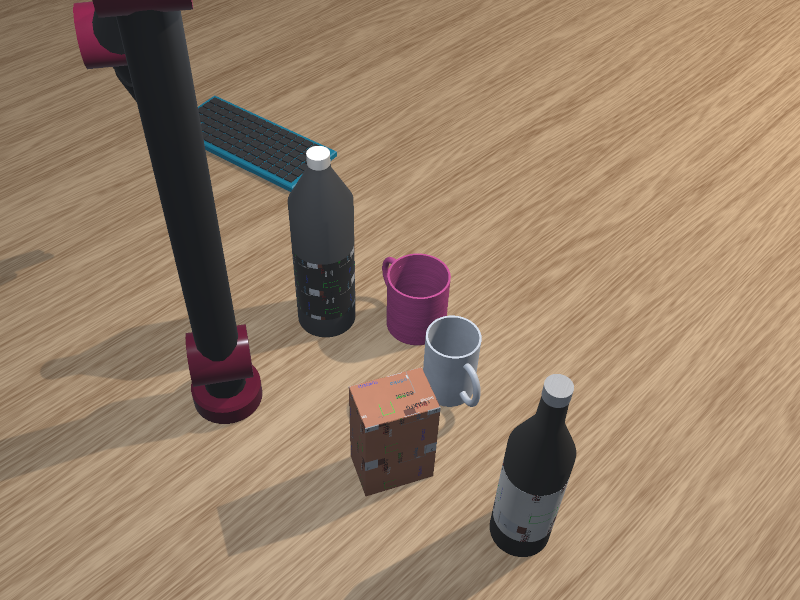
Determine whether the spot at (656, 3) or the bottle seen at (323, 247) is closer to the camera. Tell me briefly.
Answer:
The bottle seen at (323, 247) is the nearer one.
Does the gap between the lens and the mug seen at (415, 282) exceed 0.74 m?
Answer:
yes
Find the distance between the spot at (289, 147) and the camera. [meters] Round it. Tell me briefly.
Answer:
Somewhere near 1.6 m.
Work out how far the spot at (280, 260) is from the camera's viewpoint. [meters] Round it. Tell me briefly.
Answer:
Somewhere near 1.4 m.
